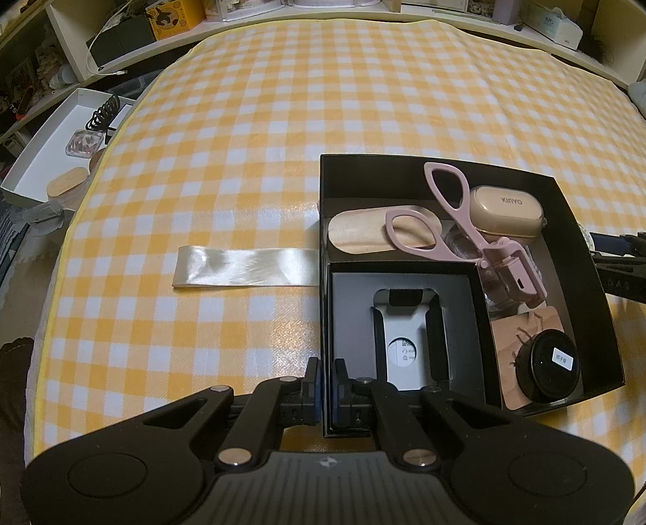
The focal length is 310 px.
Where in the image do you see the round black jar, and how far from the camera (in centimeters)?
(548, 370), 15.6 centimeters

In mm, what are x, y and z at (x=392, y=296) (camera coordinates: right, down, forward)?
(44, 21, 195)

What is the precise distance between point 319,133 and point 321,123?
1.8cm

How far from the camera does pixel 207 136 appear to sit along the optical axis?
312 millimetres

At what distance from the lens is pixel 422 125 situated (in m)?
0.317

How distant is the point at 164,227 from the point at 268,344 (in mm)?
146

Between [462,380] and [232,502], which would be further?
[462,380]

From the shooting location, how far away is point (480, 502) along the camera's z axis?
0.128 ft

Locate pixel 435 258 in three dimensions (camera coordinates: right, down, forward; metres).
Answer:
(0.078, -0.004, 0.208)

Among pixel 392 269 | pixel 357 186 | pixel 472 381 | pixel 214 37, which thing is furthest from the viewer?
pixel 214 37

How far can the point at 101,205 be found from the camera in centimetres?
27.0

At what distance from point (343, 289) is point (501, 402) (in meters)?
0.123

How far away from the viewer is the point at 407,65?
38.0 centimetres

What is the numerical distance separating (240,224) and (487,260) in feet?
0.640

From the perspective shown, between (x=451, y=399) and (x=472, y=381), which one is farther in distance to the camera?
(x=472, y=381)

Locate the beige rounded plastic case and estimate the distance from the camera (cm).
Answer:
(507, 209), 20.4 cm

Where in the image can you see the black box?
(597,305)

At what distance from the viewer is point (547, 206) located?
0.218 m

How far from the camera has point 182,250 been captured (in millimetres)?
238

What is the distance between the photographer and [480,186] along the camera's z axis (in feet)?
0.709
